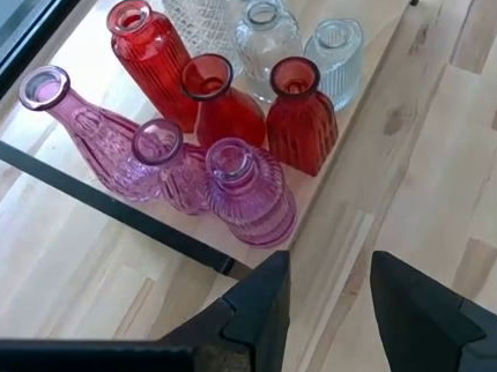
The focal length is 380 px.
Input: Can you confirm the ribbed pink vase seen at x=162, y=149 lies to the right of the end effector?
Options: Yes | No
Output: No
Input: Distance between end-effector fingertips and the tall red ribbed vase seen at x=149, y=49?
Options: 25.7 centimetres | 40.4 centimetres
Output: 25.7 centimetres
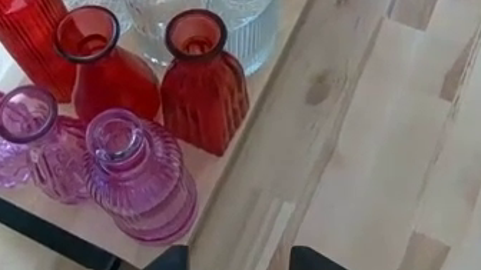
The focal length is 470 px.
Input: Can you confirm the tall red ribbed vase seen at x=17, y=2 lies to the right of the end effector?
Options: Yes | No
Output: No
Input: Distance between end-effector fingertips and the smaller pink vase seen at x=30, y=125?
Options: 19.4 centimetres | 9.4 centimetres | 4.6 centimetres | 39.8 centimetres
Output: 19.4 centimetres
